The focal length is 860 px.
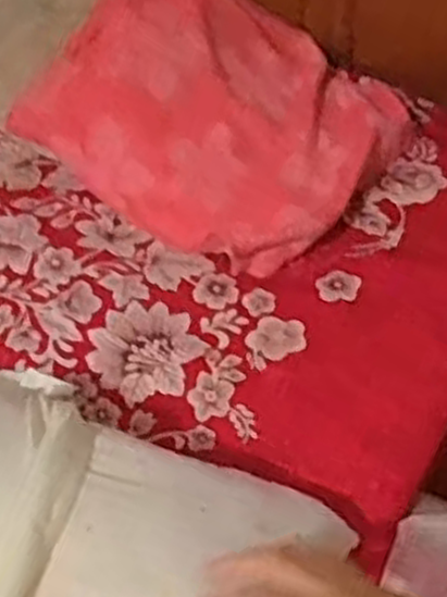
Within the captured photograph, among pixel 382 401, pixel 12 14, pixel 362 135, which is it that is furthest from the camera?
pixel 12 14

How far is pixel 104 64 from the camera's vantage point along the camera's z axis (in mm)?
942

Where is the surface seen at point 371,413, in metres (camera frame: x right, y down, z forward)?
(0.133, 0.104, 0.762)

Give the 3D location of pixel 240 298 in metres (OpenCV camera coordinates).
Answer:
(0.018, 0.003, 0.842)

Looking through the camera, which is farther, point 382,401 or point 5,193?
point 5,193

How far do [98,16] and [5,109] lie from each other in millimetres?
147

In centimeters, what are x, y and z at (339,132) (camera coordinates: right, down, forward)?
(12.3, -16.8, 93.7)

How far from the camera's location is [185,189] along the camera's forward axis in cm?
89.6

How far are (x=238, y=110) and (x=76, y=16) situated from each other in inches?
8.64

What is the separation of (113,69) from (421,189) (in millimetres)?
336

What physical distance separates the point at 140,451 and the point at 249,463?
0.134 meters

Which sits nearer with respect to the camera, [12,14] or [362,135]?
[362,135]

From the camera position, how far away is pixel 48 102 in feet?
3.229

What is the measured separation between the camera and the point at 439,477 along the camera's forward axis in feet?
4.144

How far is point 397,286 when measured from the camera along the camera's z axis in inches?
33.60

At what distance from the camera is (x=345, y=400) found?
2.521ft

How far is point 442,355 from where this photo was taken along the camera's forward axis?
807 millimetres

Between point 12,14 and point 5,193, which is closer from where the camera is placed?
point 5,193

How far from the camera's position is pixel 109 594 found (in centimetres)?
52.2

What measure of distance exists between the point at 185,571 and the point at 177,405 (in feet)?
0.802

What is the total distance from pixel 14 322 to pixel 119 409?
14.7cm

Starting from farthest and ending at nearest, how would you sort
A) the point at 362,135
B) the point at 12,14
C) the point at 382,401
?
1. the point at 12,14
2. the point at 362,135
3. the point at 382,401

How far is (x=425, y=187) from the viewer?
0.914 m
